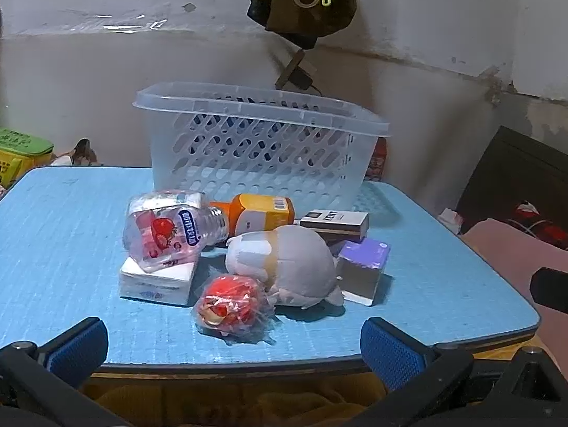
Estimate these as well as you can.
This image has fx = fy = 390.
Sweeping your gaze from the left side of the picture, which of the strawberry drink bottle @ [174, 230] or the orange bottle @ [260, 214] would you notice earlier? the strawberry drink bottle
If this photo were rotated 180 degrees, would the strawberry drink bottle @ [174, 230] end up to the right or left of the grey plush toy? right
